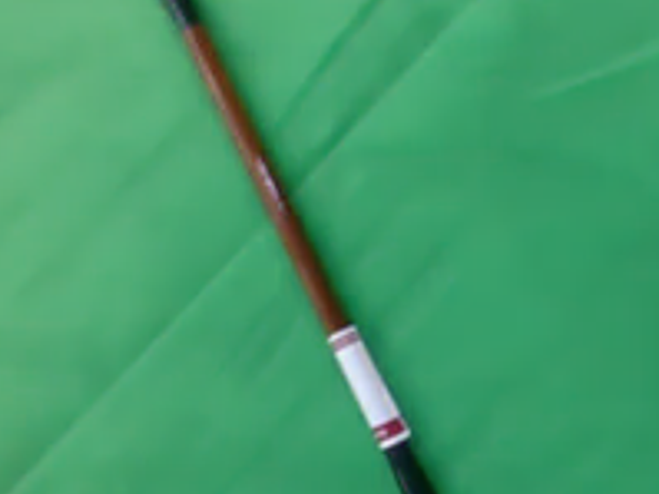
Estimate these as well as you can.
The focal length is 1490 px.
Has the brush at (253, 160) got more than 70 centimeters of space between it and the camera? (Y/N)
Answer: N
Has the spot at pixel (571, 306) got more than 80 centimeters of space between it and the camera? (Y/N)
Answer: N
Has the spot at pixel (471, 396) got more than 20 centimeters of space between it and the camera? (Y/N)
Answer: Y
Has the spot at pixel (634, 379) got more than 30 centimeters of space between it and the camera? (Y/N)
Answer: Y
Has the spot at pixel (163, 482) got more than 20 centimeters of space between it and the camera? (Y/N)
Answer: Y
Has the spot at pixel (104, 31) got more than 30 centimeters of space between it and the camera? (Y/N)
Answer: Y
